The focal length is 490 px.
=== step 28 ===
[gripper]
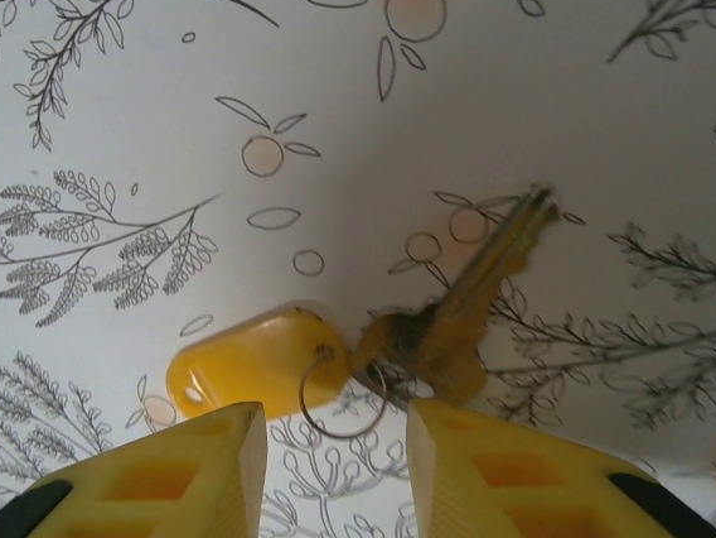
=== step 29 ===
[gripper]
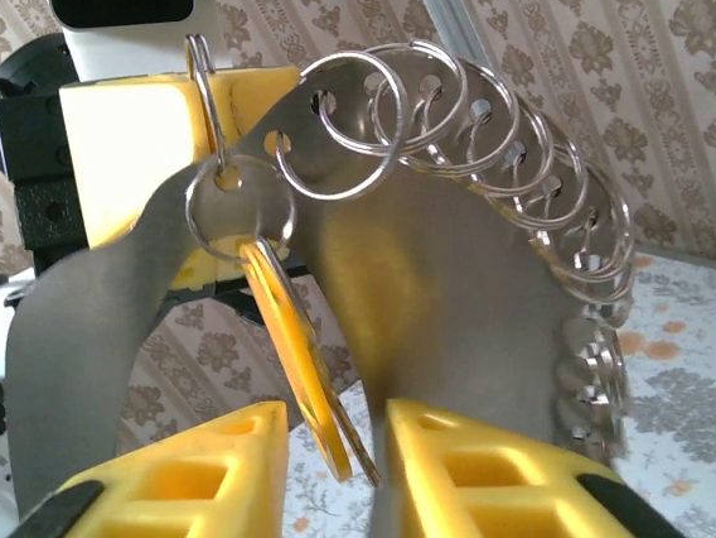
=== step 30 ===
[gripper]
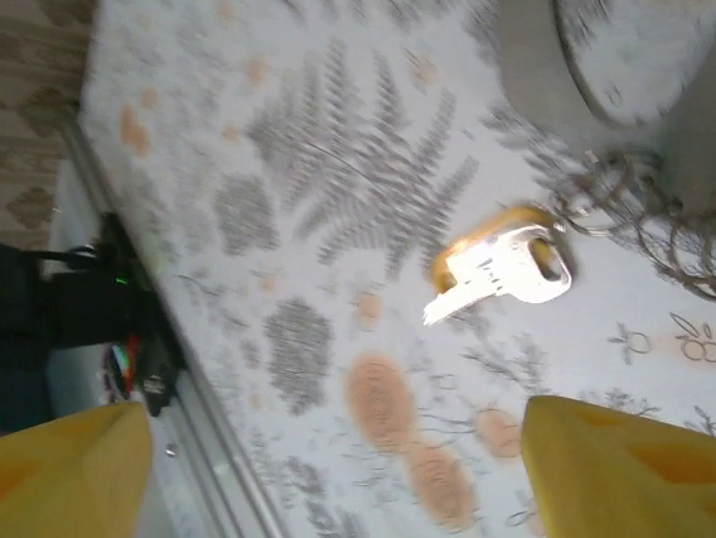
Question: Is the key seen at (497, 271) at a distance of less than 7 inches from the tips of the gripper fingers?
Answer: Yes

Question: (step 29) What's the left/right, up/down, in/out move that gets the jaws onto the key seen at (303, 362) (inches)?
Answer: 0.2 inches left, 0.9 inches up and 0.4 inches back to reach the key seen at (303, 362).

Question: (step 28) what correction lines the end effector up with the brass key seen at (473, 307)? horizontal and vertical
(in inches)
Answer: Correction is 1.0 inches right and 0.8 inches up.

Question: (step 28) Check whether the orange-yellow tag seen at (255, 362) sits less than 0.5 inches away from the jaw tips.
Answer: No

